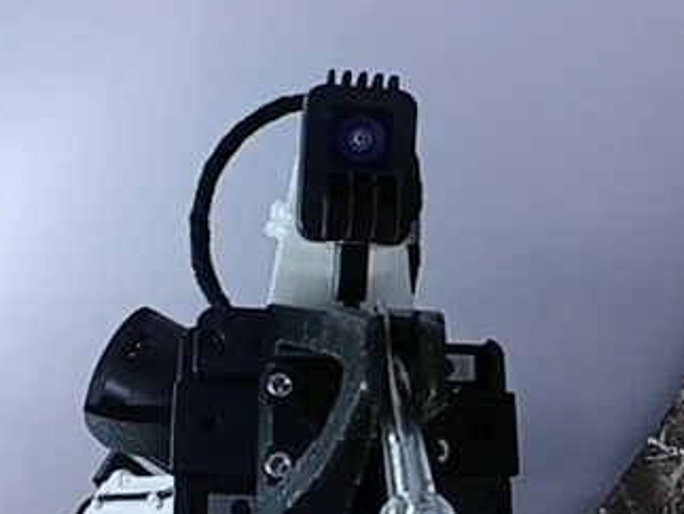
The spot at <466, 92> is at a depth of 66.2 centimeters.
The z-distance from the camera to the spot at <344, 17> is 65.0 centimeters.
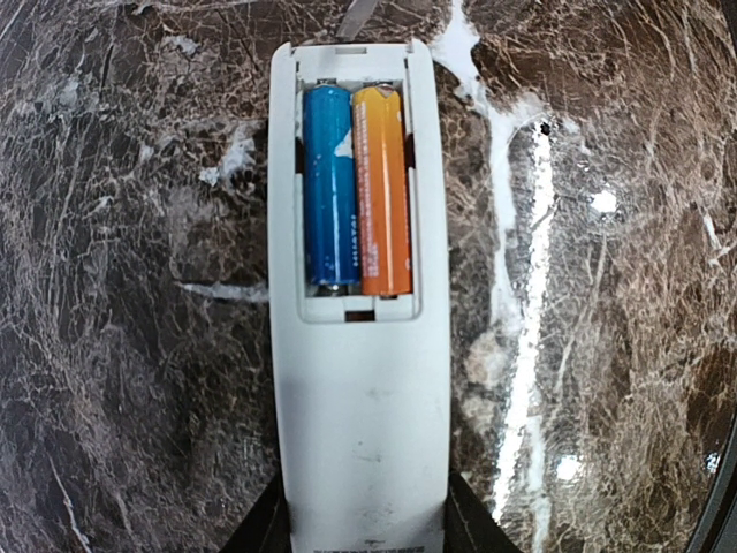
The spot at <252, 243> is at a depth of 9.9 centimeters.
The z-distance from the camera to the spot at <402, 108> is 7.8 centimeters.
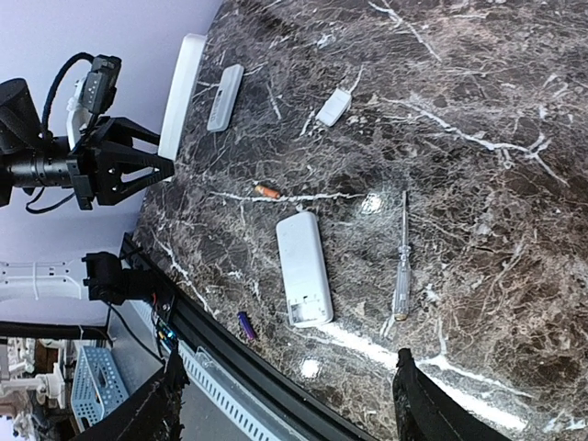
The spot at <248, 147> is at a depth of 48.4 centimeters.
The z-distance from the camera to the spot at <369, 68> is 36.4 centimeters.
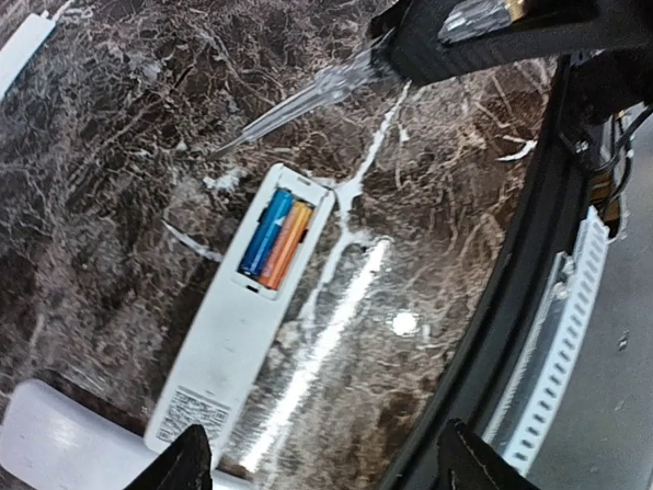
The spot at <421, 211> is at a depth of 22.5 centimeters.
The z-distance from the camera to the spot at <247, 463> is 17.0 centimeters.
